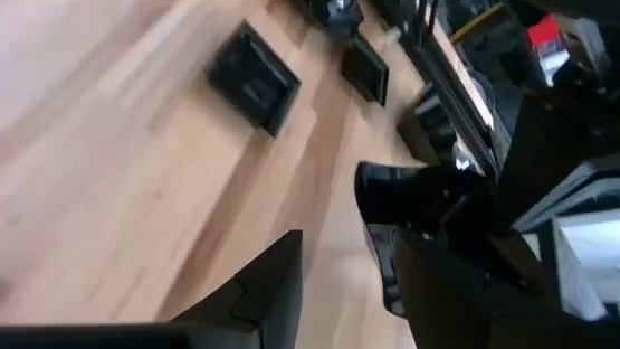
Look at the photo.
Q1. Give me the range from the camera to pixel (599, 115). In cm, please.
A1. 15.6 cm

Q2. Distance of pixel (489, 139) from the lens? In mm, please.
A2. 604 mm

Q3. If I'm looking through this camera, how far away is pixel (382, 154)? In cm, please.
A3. 37.8 cm

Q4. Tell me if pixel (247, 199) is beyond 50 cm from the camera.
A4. No

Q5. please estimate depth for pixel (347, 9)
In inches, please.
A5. 13.1 in

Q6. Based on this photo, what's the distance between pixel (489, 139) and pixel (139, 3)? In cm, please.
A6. 56.2 cm

